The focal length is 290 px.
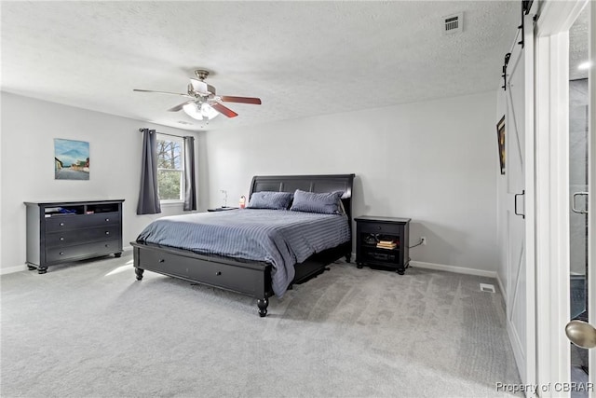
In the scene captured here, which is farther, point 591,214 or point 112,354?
point 112,354

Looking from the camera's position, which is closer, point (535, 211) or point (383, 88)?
point (535, 211)

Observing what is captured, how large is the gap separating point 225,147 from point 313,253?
3838 mm

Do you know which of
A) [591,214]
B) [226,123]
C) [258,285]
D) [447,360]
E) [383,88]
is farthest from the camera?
[226,123]

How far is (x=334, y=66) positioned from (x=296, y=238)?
186 centimetres

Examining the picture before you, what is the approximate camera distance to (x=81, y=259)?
4.42m

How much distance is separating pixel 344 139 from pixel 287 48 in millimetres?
2421

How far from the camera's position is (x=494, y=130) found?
378cm

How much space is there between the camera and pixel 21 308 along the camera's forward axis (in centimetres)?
282

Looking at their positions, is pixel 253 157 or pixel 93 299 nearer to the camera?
pixel 93 299

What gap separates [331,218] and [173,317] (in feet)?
7.50

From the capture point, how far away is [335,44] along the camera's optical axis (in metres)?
2.58

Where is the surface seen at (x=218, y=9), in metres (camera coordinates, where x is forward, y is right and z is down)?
(2.07, -0.57, -1.35)

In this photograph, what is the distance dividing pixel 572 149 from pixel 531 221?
104cm

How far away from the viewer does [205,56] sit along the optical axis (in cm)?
279

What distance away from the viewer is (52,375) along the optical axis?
1.83m

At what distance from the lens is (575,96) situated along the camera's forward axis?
2.28 m

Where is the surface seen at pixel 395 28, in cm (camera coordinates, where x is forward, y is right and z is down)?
(233, 78, -136)

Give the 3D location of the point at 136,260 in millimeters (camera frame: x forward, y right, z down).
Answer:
(3668, -2038, 775)

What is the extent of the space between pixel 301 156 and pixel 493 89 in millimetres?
2982

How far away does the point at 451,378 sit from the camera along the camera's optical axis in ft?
5.87

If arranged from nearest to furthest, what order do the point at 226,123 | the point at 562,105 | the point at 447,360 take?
the point at 562,105
the point at 447,360
the point at 226,123

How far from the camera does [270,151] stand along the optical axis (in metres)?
5.68
